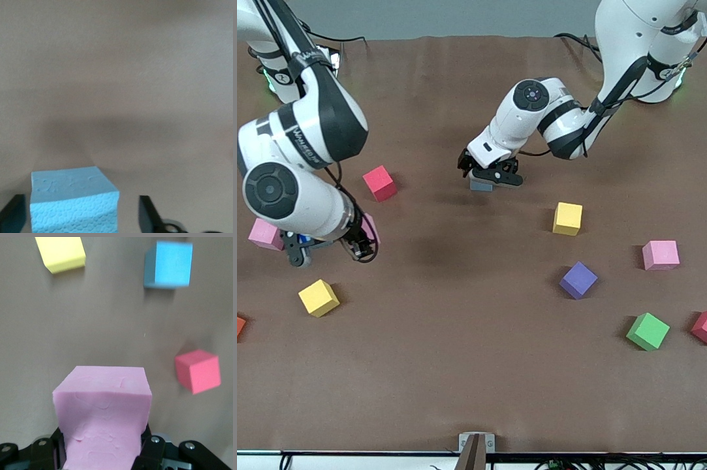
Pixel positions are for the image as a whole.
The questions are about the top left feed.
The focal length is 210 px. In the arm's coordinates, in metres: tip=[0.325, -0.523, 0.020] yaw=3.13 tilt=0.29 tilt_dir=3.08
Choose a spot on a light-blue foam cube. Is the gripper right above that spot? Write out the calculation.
Light-blue foam cube: at (75, 214)
Where the gripper would land: (82, 208)
Offset right in the picture ≈ -0.012 m
Offset up in the picture ≈ 0.013 m (measured parallel to the ground, though from here the point appears below the landing spot)
Picture right, in the arm's axes = (cos(yaw), sin(yaw)) = (cos(3.13), sin(3.13)) = (-1.000, 0.012)
Picture up, in the arm's axes = (-sin(yaw), cos(yaw)) = (-0.012, -1.000)
Move = offset right × picture right + offset up × picture up = -0.012 × (-1.000, 0.012) + 0.013 × (-0.012, -1.000) = (0.012, -0.013) m
Target = tip + move = (0.325, -0.523) + (0.012, -0.013) = (0.337, -0.536) m
Distance to move = √(0.012² + (-0.013)²) = 0.018 m
Lined up (within 0.02 m)? 0.018 < 0.02, so yes
